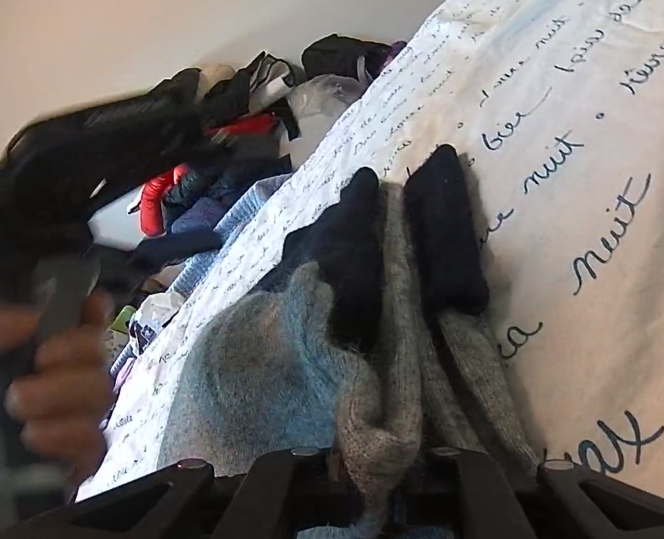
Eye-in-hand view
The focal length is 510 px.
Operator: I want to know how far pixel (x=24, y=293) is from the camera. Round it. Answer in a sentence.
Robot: Pixel (x=24, y=293) sits about 18 centimetres away.
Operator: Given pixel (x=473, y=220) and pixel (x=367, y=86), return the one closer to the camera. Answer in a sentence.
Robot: The closer one is pixel (x=473, y=220).
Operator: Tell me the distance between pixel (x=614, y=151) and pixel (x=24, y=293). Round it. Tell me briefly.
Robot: Around 24 centimetres, point to point.
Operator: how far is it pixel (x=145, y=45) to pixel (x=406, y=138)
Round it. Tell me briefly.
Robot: 242 centimetres
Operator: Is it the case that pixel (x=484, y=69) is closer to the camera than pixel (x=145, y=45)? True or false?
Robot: true
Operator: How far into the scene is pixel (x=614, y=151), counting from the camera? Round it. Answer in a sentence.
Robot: I'd say 17 centimetres.
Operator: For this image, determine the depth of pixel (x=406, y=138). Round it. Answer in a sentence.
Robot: The depth is 42 centimetres.
